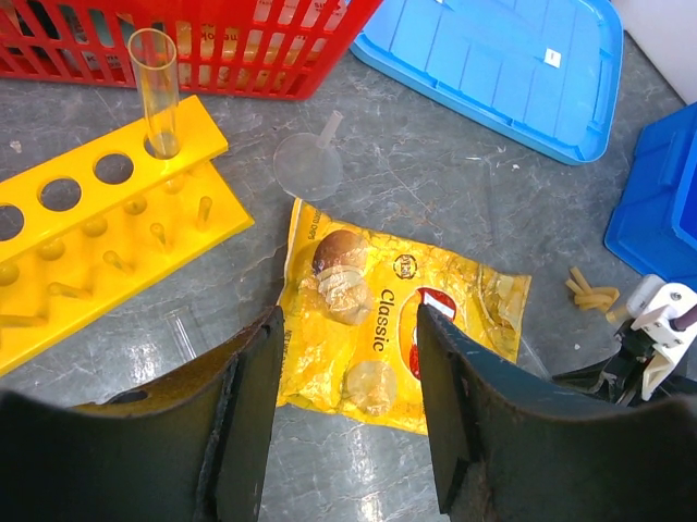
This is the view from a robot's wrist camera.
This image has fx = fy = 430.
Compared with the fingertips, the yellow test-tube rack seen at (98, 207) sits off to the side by 145 mm to the left.
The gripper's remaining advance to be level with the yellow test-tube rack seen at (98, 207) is 101 mm.
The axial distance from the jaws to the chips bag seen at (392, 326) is 112 mm.
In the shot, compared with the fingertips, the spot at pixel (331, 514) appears lower.
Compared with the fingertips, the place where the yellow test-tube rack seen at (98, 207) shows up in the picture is higher.
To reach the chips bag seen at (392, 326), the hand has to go right.
